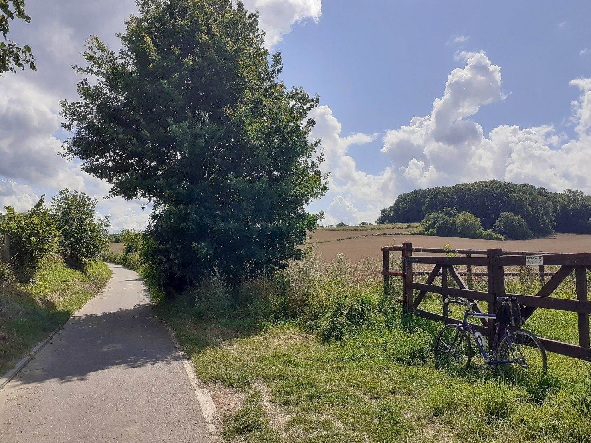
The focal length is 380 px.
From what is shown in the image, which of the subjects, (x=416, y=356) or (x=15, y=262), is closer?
(x=416, y=356)

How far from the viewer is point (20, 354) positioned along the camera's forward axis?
25.1ft

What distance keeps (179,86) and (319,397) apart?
37.6 ft

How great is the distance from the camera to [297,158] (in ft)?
44.2

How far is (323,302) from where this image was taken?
9442 millimetres

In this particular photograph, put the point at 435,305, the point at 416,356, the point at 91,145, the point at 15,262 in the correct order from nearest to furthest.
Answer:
the point at 416,356
the point at 435,305
the point at 15,262
the point at 91,145

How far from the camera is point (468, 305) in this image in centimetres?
575

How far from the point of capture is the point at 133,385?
19.0 feet

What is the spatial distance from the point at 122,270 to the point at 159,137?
35671 millimetres

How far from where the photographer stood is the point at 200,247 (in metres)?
11.7

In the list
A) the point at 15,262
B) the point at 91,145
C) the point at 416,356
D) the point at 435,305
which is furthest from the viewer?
the point at 91,145

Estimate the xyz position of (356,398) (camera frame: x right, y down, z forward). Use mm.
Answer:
(749, 2179, 4701)

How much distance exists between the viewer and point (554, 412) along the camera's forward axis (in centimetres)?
366

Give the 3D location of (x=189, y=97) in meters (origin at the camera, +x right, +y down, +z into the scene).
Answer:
(-3.85, -4.51, 13.78)

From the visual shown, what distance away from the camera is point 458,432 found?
3.69m

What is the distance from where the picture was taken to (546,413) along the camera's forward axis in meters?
3.70

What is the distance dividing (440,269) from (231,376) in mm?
4524

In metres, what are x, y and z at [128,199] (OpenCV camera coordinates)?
(-6.42, -0.84, 14.54)

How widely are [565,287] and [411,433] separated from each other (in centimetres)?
1001

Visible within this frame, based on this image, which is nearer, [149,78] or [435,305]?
[435,305]

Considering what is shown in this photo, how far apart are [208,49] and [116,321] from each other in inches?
383

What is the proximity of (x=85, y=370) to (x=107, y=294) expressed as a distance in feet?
50.3

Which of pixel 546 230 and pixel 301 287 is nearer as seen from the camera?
pixel 301 287
